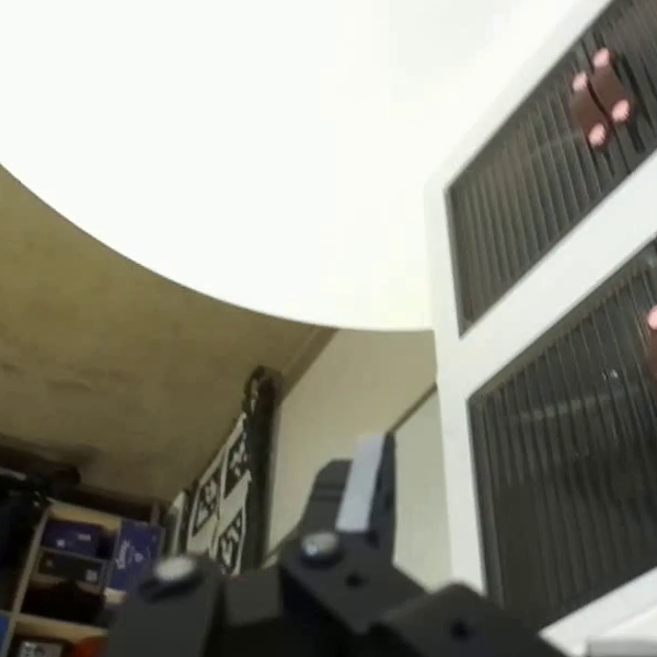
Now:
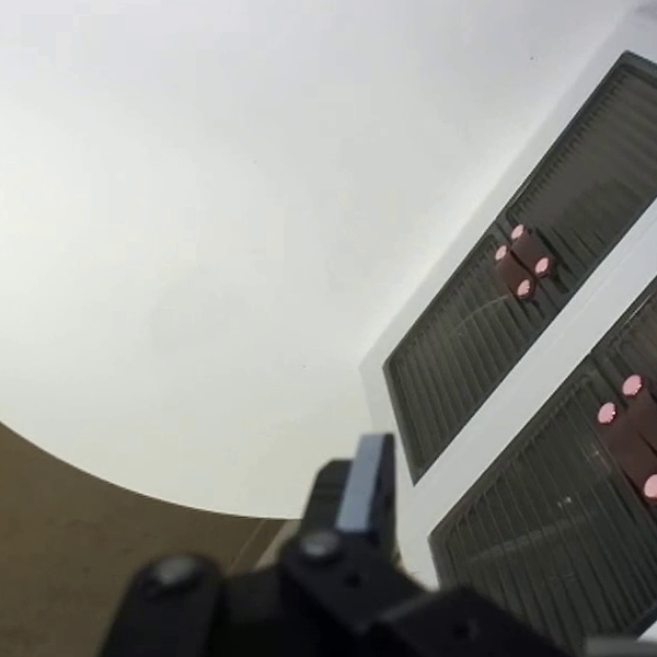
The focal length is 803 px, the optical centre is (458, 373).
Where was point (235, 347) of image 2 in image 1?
[293, 155]
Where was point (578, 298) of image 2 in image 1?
[654, 162]
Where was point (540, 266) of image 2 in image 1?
[618, 110]
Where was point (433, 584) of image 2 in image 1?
[465, 447]
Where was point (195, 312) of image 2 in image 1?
[249, 116]
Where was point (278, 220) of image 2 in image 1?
[336, 17]
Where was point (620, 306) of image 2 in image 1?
out of view
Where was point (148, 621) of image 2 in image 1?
on the gripper
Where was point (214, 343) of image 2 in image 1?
[270, 149]
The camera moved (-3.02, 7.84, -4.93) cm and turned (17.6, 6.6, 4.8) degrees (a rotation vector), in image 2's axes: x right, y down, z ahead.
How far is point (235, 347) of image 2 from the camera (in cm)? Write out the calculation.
Same point in image 1: (293, 155)
Lens distortion: small
Without the rotation = (293, 155) rotated by (-17.6, -6.6, -4.8) degrees = (193, 422)
Disparity in y = 422 - 347 = 75 px
Pixels from centre = 422 - 373 = 49 px
Depth = (focal length * move down - pixels from centre * move ahead) / disparity = (803 * 7.84 - 49 * (-4.93)) / 75 = (6295.52 - (-241.57)) / 75 = 6537.09 / 75 = 87.2 cm
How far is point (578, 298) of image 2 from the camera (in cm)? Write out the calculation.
Same point in image 1: (654, 162)
Lens distortion: small
Without the rotation = (654, 162) rotated by (-17.6, -6.6, -4.8) degrees = (546, 404)
Disparity in y = 404 - 298 = 106 px
Pixels from centre = 404 - 373 = 31 px
Depth = (focal length * move down - pixels from centre * move ahead) / disparity = (803 * 7.84 - 31 * (-4.93)) / 106 = (6295.52 - (-152.83)) / 106 = 6448.35 / 106 = 60.8 cm
